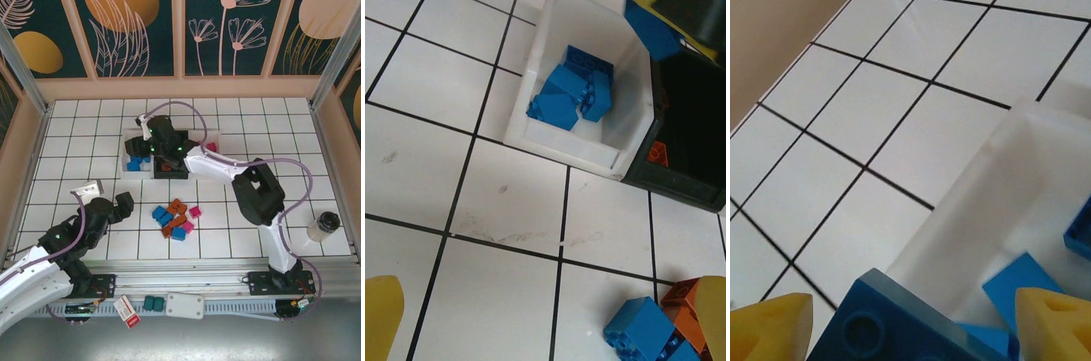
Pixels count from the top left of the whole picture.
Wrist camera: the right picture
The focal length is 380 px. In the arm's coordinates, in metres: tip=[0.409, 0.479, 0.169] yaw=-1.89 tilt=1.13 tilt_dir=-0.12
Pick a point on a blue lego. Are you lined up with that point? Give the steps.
Blue lego: at (885, 329)
Going straight down, the gripper lands at: (912, 309)
Gap right in the picture ≈ -0.002 m
Gap up in the picture ≈ -0.006 m
Picture right, in the arm's axes = (cos(yaw), sin(yaw)) = (cos(-1.89), sin(-1.89)) = (-0.314, -0.949)
Picture up, in the arm's axes = (-sin(yaw), cos(yaw)) = (0.949, -0.314)
Move = gap right × picture right + gap up × picture up = -0.002 × (-0.314, -0.949) + (-0.006) × (0.949, -0.314) = (-0.005, 0.004) m
New position = tip + move = (0.409, 0.479) + (-0.005, 0.004) = (0.404, 0.483) m
Distance to move = √((-0.005)² + 0.004²) = 0.006 m
Lined up (within 0.02 m)? 0.006 < 0.02, so yes
